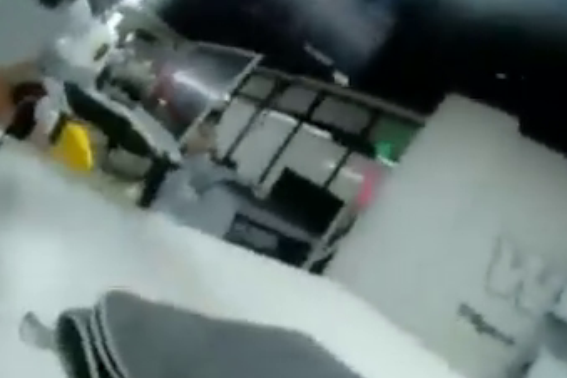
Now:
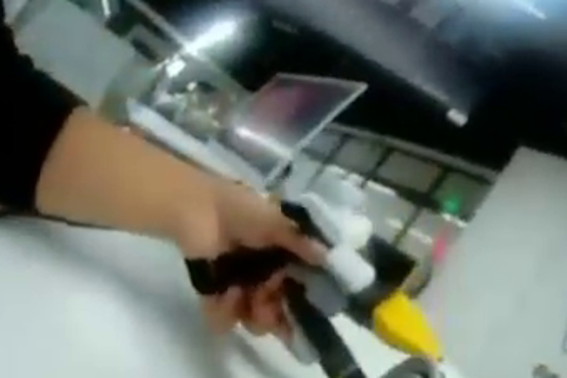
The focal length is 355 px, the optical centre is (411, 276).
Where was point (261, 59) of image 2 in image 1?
[197, 13]
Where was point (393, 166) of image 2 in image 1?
[326, 109]
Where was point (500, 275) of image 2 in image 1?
[425, 216]
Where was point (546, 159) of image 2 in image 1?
[475, 107]
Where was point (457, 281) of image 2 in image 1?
[382, 222]
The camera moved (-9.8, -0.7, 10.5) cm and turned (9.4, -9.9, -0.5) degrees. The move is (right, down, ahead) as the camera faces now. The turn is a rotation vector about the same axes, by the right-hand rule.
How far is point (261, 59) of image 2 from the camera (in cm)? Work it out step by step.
Same point in image 1: (197, 13)
Lens distortion: too large to triangulate
Estimated depth ≈ 424.9 cm
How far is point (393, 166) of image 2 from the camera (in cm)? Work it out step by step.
Same point in image 1: (326, 109)
Lens distortion: too large to triangulate
Estimated depth ≈ 458.9 cm
